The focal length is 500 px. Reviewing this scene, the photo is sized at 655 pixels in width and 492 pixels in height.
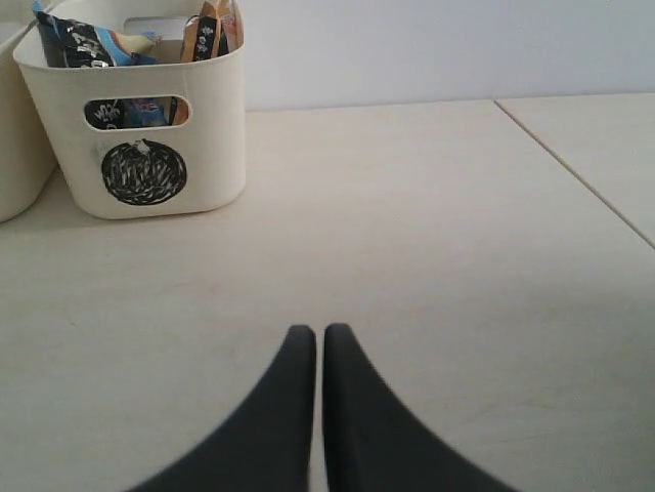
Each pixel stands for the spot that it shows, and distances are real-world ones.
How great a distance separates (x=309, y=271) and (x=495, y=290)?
14.6cm

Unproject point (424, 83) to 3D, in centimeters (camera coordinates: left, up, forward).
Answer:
(-13.1, 19.0, 67.7)

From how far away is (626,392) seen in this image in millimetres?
317

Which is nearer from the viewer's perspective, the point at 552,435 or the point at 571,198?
the point at 552,435

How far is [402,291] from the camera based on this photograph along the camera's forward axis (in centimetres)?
38.8

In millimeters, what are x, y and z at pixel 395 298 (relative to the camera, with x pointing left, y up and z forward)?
(-52, -55, 380)

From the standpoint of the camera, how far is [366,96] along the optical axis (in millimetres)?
676

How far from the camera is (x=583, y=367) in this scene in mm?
332

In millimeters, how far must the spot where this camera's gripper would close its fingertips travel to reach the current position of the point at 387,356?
227

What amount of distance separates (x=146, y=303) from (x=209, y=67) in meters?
0.183

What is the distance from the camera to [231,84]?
0.413 m

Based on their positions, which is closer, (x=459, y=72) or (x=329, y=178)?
(x=329, y=178)

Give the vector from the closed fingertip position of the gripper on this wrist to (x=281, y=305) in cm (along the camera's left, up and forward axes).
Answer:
(3.2, -2.8, 25.3)

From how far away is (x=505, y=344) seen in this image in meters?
0.346

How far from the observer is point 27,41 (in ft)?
1.375

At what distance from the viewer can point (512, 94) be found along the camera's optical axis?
706 mm

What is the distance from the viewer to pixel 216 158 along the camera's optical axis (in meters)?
0.439

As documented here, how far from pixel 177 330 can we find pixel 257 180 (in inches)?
8.19

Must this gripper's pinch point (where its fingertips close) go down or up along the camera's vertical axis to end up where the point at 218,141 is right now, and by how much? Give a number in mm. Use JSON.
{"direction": "up", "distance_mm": 103}

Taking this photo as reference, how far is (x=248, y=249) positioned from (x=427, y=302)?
15.5 cm

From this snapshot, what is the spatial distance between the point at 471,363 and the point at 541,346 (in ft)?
0.175

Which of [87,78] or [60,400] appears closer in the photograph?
[60,400]

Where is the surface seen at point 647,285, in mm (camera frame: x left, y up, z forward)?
(-251, -47, 397)

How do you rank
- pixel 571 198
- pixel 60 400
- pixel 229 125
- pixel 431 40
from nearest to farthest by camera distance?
pixel 60 400 < pixel 229 125 < pixel 571 198 < pixel 431 40

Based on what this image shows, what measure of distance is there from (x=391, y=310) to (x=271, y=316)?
88 mm

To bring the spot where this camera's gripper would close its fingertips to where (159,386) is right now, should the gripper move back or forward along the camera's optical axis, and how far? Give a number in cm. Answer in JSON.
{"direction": "forward", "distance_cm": 19.6}

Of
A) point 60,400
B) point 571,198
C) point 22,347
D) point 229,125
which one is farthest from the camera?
point 571,198
